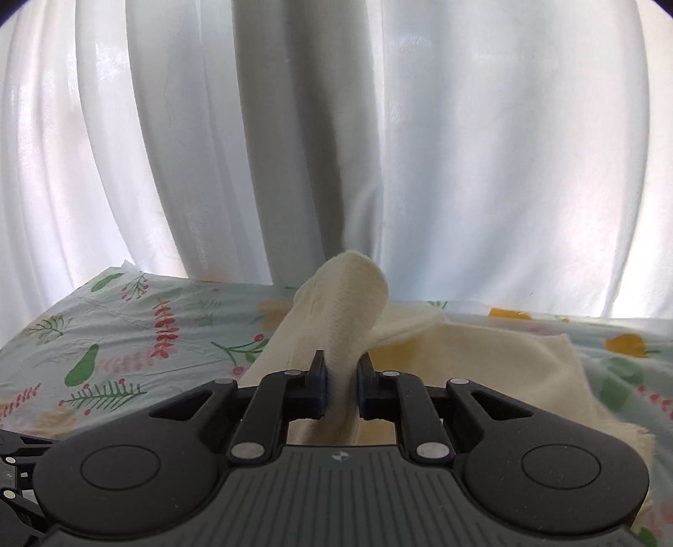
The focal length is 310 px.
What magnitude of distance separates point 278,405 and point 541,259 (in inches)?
14.24

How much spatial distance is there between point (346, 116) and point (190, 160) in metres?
0.230

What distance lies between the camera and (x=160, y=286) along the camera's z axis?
18.40 inches

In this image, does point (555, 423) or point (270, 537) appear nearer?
point (270, 537)

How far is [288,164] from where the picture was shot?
347 mm

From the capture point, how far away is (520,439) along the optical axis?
54mm

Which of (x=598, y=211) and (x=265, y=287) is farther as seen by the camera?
(x=265, y=287)

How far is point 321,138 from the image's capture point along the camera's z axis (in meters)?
0.330

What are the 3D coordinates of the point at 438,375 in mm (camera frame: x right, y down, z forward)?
(85, 79, 258)

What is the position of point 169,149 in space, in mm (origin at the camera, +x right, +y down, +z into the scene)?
(-246, -194, 375)

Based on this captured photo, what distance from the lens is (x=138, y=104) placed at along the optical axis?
33.2 centimetres

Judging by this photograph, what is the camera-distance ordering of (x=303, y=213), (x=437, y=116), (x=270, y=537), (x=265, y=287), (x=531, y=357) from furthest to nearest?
(x=265, y=287), (x=303, y=213), (x=437, y=116), (x=531, y=357), (x=270, y=537)

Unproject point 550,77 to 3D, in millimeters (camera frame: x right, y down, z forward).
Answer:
(207, -205, 208)

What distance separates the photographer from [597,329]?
27.9cm

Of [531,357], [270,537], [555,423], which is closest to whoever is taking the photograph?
[270,537]

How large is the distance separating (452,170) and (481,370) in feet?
0.670

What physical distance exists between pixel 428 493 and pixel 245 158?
0.406 m

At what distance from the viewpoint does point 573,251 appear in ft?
0.980

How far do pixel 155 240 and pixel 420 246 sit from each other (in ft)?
1.525

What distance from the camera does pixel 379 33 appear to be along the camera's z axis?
251mm

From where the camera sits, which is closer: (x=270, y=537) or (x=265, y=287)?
(x=270, y=537)

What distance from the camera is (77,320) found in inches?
16.26

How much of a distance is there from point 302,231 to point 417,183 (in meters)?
0.156
